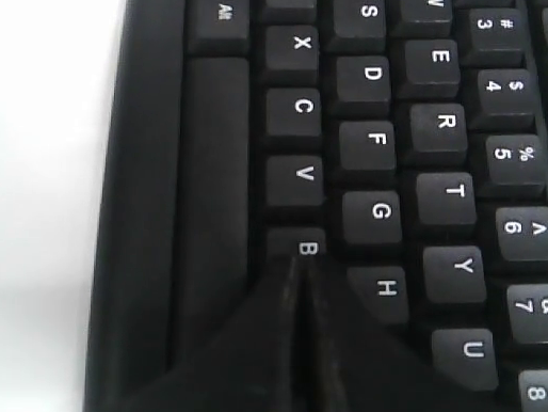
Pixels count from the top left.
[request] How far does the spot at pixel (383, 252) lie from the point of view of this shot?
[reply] Looking through the camera, the spot at pixel (383, 252) is about 129 millimetres away.
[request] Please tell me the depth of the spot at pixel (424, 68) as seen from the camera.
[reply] The distance from the camera to the spot at pixel (424, 68) is 139 millimetres.
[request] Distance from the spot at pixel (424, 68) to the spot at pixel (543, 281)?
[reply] The direct distance between the spot at pixel (543, 281) and the spot at pixel (424, 68) works out to 61 millimetres.
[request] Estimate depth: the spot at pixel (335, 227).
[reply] Relative to the camera, the spot at pixel (335, 227) sits at a depth of 130 millimetres.
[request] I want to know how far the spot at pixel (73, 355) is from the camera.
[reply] The estimated depth of the spot at pixel (73, 355) from the camera is 141 millimetres.
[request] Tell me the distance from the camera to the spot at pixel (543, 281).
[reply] The depth of the spot at pixel (543, 281) is 127 millimetres.
